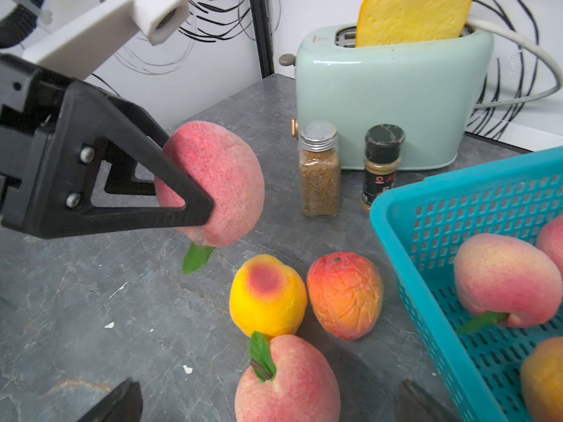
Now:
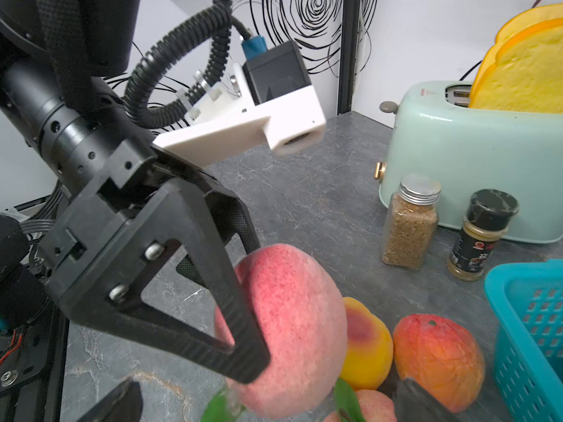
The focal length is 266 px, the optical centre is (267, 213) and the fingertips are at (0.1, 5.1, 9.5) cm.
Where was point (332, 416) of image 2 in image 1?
[247, 370]
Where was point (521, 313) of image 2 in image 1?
[403, 232]
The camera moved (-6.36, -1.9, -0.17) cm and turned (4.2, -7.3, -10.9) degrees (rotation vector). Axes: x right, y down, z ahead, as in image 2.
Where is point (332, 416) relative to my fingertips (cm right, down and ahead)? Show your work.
Match in image 1: (247, 370)
Lens distortion: small
Without the rotation = (247, 370) rotated by (-4.2, 7.3, 10.9) degrees = (248, 392)
Parallax in x = 248 − 332 = -84 px
Pixels from centre = 248 − 267 = -19 px
Depth = (focal length × move right − pixels from centre × move ahead) / parallax = (266 × (-6.36) − (-19) × (-0.17)) / (-84) = (-1691.76 − 3.23) / (-84) = -1694.99 / (-84) = 20.2 cm
Right of the camera ≈ 4.9 cm
Down from the camera ≈ 14.5 cm
Offset = (right, down, depth) − fingertips = (4.9, 14.5, 20.2) − (0.1, 5.1, 9.5) = (4.8, 9.4, 10.7) cm
Between the fingers? no
